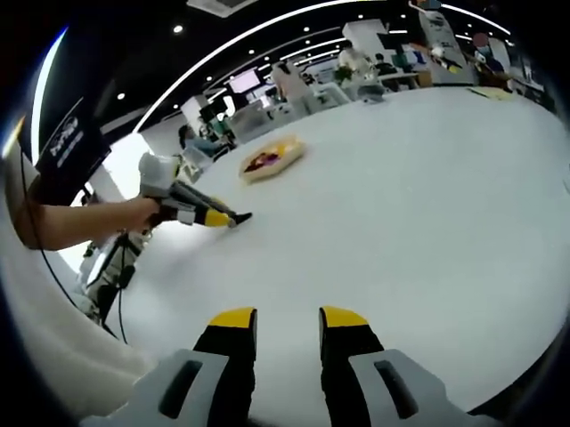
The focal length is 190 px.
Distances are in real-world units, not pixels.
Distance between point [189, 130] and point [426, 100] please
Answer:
Around 2623 mm.
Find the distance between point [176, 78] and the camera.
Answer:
Around 2892 mm.
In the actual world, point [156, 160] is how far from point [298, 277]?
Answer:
Around 279 mm.
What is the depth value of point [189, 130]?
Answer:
Around 2118 mm.
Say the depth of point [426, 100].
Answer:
Around 476 mm.
